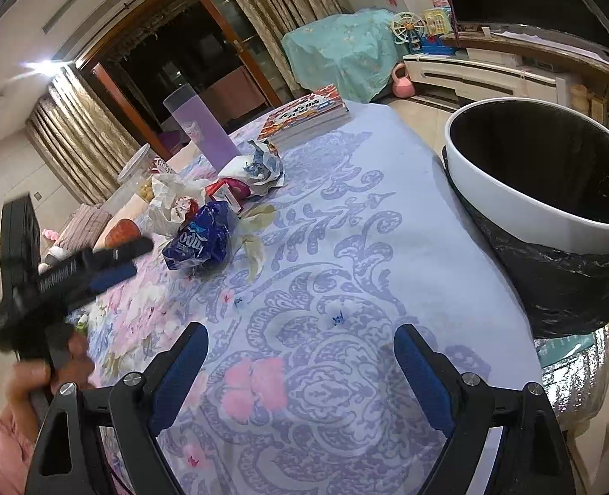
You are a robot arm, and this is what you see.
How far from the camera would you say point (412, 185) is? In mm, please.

Roughly 190 mm.

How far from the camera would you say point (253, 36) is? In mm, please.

Roughly 1966 mm.

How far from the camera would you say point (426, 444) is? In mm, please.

Roughly 83 mm.

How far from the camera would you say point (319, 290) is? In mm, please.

Roughly 179 mm.

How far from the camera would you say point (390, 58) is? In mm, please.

Roughly 1390 mm.

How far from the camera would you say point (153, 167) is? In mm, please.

Roughly 447 mm.

